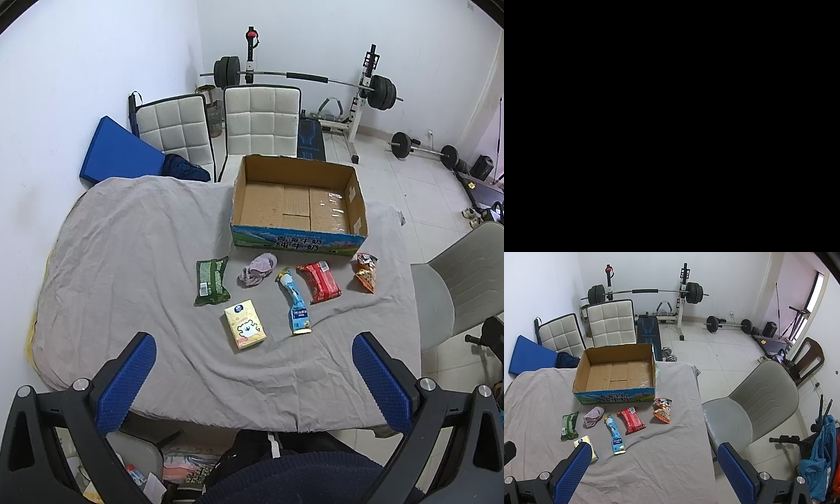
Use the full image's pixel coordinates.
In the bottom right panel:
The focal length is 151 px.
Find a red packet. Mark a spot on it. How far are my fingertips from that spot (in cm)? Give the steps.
Where the fingertips would meet: pixel (656, 441), depth ≈ 12.9 cm
Red packet: pixel (631, 421), depth ≈ 56.5 cm
Ahead = object depth - fingertip depth = 56.5 - 12.9 = 43.6 cm
Right of the fingertips ≈ -9.2 cm
Down from the fingertips ≈ 4.4 cm
Straight-line distance = √(ahead² + right² + down²) = √(43.6² + (-9.2)² + 4.4²) = 44.8 cm
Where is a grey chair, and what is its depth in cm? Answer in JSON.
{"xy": [751, 405], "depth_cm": 86.8}
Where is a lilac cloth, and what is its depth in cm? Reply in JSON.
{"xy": [593, 416], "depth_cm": 55.6}
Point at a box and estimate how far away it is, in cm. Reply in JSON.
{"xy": [616, 375], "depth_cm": 68.6}
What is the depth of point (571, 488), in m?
0.08
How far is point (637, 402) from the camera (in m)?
0.62
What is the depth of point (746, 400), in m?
0.89
